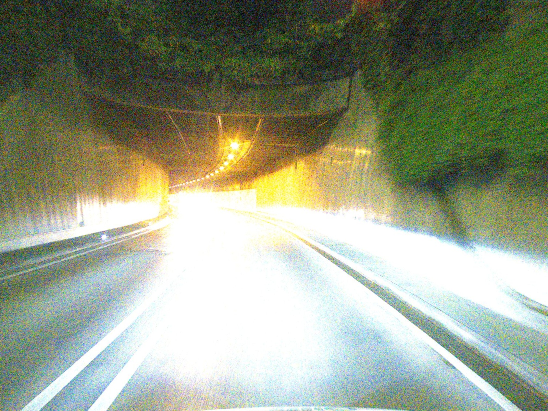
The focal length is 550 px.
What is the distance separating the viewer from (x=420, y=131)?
32.1 feet

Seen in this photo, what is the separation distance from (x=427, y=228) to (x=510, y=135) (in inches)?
186

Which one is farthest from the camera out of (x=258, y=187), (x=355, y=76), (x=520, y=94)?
(x=258, y=187)

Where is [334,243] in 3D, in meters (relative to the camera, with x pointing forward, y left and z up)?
(19.75, -2.16, -1.31)

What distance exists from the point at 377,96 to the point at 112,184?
14428 mm

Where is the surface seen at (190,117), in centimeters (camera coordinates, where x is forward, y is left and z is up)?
(2507, 377, 378)

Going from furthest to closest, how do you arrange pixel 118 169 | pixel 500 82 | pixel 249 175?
pixel 249 175 > pixel 118 169 > pixel 500 82

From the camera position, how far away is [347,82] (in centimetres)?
1975

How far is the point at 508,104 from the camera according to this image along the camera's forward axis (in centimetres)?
637

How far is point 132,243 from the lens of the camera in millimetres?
20073

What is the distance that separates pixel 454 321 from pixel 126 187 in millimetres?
23293

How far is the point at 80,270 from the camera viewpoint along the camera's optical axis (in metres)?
11.9

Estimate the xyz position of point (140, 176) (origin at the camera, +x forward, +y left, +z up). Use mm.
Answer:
(32237, 7761, 1591)

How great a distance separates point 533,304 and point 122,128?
22616 millimetres

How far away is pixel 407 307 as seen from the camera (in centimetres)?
824

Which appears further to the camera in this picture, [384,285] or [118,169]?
[118,169]

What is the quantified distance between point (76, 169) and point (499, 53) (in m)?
15.1

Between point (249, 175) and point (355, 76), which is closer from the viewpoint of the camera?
point (355, 76)

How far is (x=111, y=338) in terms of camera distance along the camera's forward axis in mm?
6160

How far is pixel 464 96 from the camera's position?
793cm

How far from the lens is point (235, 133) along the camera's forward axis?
29.4m

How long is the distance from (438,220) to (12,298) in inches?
284

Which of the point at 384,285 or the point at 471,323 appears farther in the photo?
the point at 384,285
